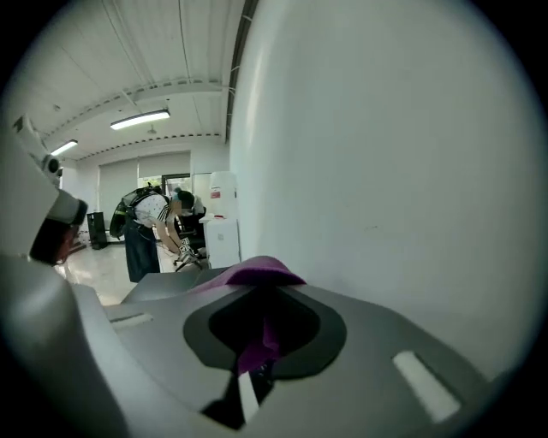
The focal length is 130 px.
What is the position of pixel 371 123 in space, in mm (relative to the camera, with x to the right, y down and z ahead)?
(81, -79, 79)

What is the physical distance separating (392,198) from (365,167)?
0.119 feet

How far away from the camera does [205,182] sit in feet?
10.191

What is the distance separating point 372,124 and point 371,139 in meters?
0.014

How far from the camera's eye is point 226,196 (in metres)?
1.176

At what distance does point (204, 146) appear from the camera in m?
3.228

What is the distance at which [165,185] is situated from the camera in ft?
10.714

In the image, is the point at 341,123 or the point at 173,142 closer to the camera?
the point at 341,123

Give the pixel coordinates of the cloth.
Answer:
[257,275]

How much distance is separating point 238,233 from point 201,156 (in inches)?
130.26

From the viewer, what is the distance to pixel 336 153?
0.124 m

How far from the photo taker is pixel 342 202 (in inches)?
4.96

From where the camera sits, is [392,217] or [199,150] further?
[199,150]

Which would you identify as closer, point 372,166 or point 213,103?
point 372,166

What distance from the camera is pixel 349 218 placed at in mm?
120

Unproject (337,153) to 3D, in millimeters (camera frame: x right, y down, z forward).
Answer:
(67, -68, 121)

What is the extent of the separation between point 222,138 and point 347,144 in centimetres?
397.0

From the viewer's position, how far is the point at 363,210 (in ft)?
0.345
